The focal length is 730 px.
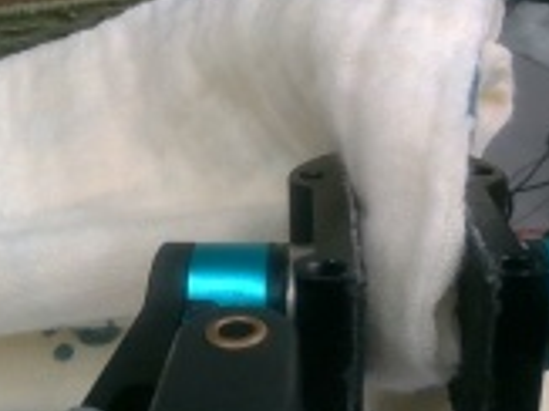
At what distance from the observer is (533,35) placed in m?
2.30

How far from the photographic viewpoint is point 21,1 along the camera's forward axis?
1708 mm

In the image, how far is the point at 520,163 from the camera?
5.859 ft

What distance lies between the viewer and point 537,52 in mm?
2276
